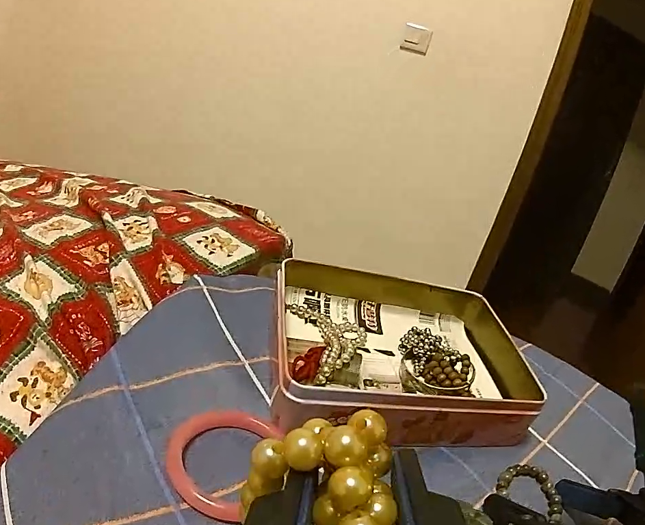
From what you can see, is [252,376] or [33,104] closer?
[252,376]

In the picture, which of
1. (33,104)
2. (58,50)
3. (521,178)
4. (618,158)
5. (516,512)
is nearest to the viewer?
(516,512)

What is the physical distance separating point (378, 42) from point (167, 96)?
30.86 inches

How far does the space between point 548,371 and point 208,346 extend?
33.2cm

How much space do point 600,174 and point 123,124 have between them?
9.643 ft

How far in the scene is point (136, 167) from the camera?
158.2 cm

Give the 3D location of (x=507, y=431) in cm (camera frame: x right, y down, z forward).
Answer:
(13.6, 12.0, 26.9)

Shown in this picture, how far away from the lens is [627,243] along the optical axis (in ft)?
8.605

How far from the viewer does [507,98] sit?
1.200m

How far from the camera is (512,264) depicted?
2875mm

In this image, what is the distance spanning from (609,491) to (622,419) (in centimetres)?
17.8

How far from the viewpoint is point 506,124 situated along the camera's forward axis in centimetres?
122.8

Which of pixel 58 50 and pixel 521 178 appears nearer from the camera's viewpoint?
pixel 521 178

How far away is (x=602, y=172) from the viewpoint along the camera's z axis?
251.6 centimetres

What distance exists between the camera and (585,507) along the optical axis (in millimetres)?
205

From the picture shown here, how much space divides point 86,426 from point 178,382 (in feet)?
0.230

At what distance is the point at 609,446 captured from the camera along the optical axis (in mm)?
291

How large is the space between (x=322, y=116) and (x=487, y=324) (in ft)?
3.765

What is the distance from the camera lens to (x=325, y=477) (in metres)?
0.096

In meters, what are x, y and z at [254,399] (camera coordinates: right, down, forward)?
(-0.046, 0.089, 0.266)

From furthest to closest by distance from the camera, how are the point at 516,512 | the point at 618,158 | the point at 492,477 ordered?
the point at 618,158 → the point at 492,477 → the point at 516,512

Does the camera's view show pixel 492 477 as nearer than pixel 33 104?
Yes

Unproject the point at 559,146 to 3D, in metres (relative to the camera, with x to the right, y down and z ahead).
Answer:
(1.608, -0.895, 2.541)
